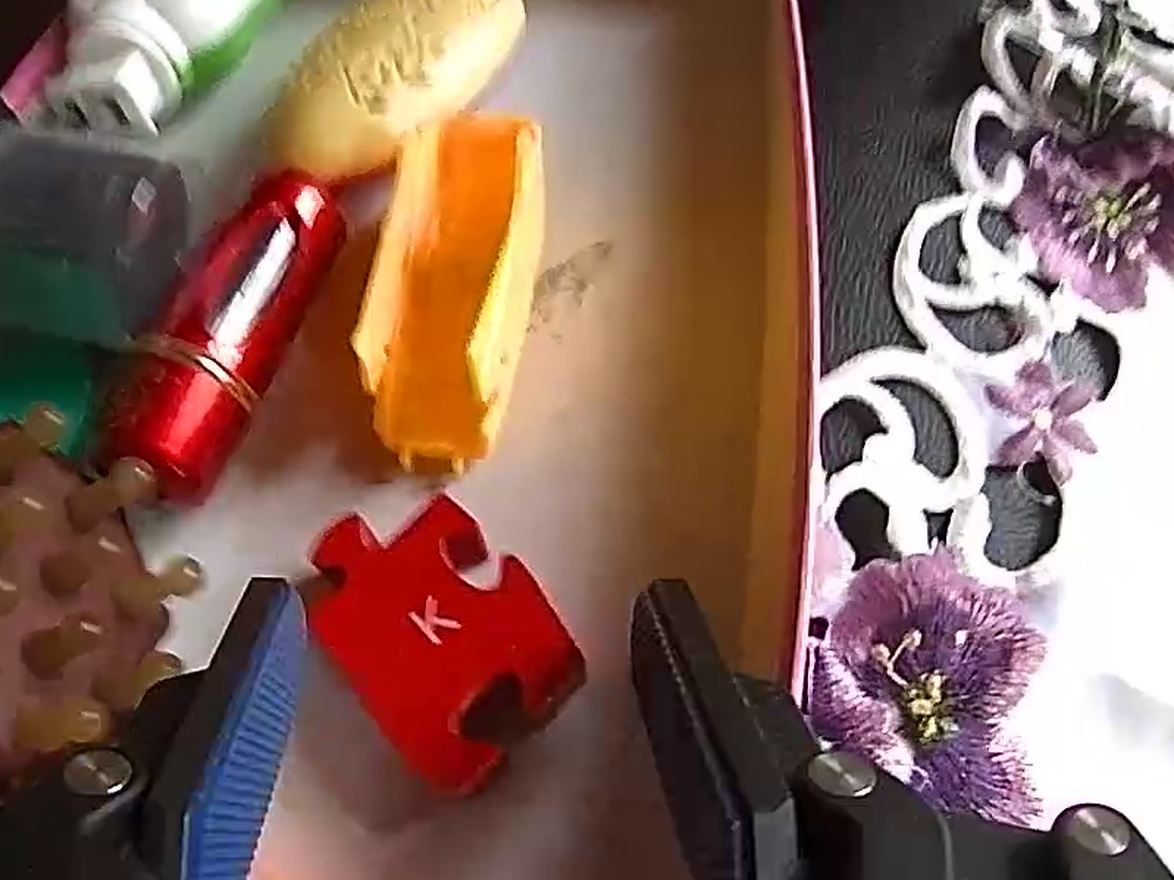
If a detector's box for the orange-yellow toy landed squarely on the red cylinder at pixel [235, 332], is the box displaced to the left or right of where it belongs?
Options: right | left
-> left
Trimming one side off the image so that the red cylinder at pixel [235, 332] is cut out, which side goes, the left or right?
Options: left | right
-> left
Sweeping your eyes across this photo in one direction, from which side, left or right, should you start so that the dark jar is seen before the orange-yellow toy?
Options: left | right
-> left
